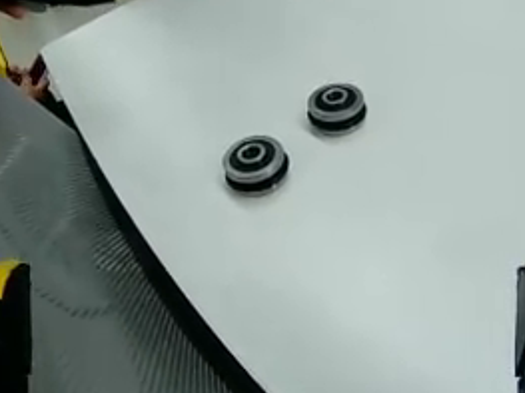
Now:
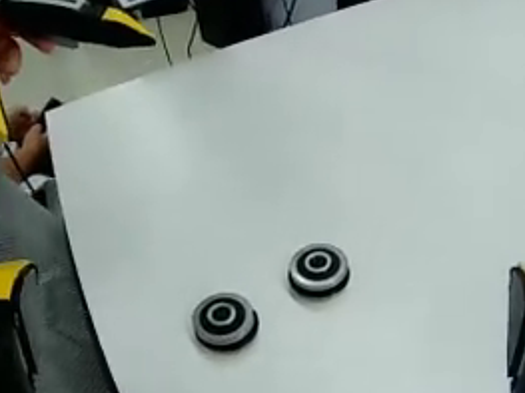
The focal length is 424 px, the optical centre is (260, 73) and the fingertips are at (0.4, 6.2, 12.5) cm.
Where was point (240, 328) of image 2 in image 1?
[270, 164]
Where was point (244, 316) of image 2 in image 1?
[273, 152]
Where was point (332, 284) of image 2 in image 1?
[350, 114]
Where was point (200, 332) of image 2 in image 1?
[231, 173]
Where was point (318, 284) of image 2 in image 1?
[337, 115]
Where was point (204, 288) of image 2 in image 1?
[229, 139]
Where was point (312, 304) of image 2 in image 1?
[333, 137]
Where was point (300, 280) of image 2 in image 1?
[320, 114]
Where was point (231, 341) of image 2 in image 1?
[263, 178]
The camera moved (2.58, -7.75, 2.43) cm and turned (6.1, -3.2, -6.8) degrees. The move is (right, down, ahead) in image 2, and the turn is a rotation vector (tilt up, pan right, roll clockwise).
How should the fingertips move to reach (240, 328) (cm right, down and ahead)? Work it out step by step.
Match in image 1: (270, 164)
Lens distortion: too large to triangulate
Depth ≈ 23.8 cm
Right of the camera ≈ -1.3 cm
Down from the camera ≈ 16.5 cm
From the fingertips = (right, down, depth) - fingertips = (-1.3, 16.5, 23.8) - (0.4, 6.2, 12.5) = (-1.7, 10.3, 11.3) cm
Would closing now pinch that exact spot? no
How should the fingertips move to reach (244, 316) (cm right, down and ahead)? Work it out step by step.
Match in image 1: (273, 152)
Lens distortion: too large to triangulate
Depth ≈ 24.7 cm
Right of the camera ≈ -1.0 cm
Down from the camera ≈ 16.0 cm
From the fingertips = (right, down, depth) - fingertips = (-1.0, 16.0, 24.7) - (0.4, 6.2, 12.5) = (-1.4, 9.8, 12.2) cm
Would closing now pinch that exact spot? no
